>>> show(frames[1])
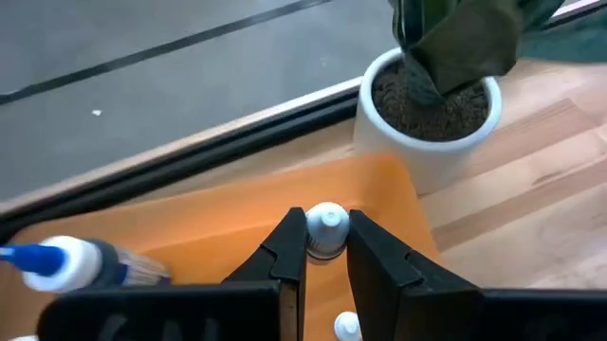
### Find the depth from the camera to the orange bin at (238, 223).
Around 24.8 cm.

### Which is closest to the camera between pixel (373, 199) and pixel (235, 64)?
Pixel (373, 199) is closer.

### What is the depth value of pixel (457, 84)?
Estimated at 17.5 cm.

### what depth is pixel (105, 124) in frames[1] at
Around 134.4 cm.

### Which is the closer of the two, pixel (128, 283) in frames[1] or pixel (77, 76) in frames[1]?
That would be pixel (128, 283) in frames[1].

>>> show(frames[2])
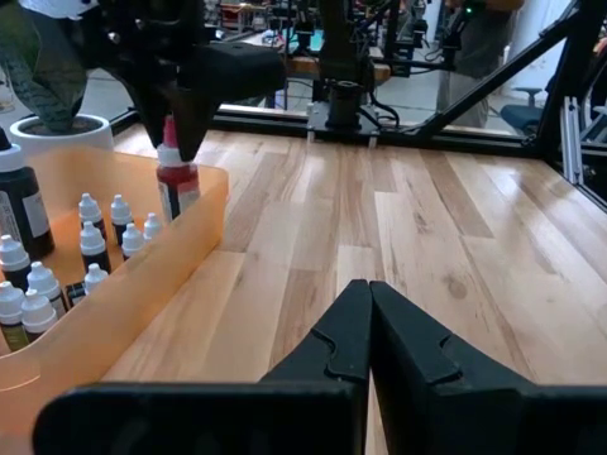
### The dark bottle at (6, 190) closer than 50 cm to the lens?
yep

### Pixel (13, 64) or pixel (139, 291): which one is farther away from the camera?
That's pixel (13, 64).

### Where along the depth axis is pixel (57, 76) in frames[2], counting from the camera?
Around 43.6 cm.

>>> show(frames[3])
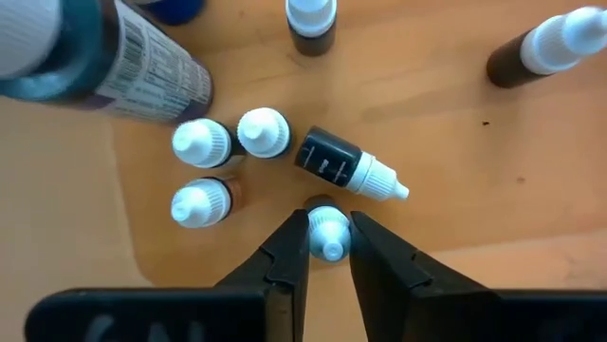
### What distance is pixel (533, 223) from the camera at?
Pixel (533, 223) sits about 13.8 cm away.

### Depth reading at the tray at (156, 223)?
I'd estimate 14.6 cm.

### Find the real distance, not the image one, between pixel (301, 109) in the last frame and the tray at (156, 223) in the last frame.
I get 8.7 cm.

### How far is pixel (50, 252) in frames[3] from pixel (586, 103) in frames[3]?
Roughly 26.1 cm in a straight line.

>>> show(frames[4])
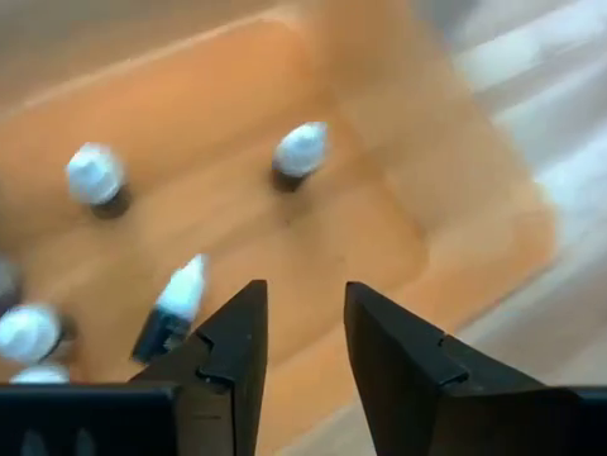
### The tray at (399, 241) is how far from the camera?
That's 21.4 cm.

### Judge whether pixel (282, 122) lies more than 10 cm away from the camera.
yep

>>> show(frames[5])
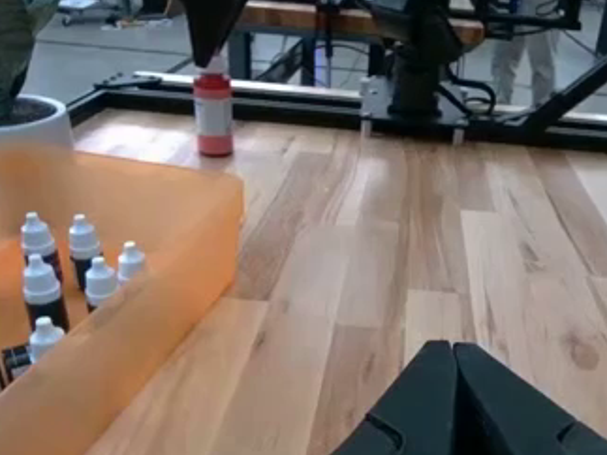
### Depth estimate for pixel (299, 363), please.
It's roughly 33.7 cm from the lens.

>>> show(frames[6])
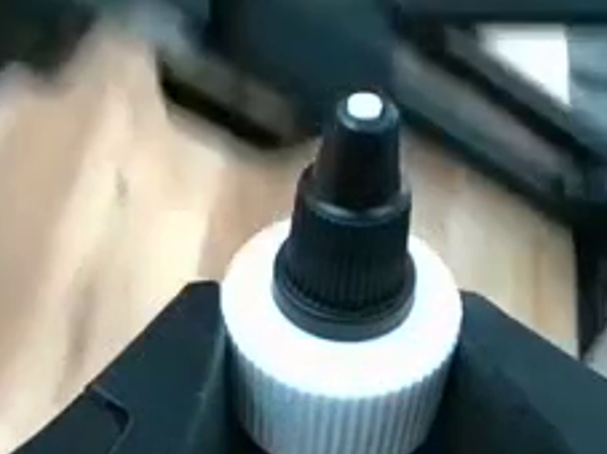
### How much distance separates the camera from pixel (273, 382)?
Close to 8.7 cm.

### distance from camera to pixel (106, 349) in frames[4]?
It's about 16.7 cm away.

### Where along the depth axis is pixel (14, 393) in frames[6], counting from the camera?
I'd say 26.4 cm.

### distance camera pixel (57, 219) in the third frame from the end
Maybe 17.4 cm.

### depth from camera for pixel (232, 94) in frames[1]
The camera is 137.1 cm from pixel (232, 94) in frames[1].

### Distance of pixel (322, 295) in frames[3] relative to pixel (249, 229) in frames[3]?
My estimate is 4.7 cm.

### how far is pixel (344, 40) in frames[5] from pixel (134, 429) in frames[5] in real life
It's about 157.6 cm.

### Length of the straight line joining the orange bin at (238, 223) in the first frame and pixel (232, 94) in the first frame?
I get 122.1 cm.

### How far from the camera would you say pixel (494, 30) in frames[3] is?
13.3 cm from the camera.

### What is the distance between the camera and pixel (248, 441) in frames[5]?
Pixel (248, 441) in frames[5] sits about 28.7 cm away.

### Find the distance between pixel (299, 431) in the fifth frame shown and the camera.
Close to 28.9 cm.

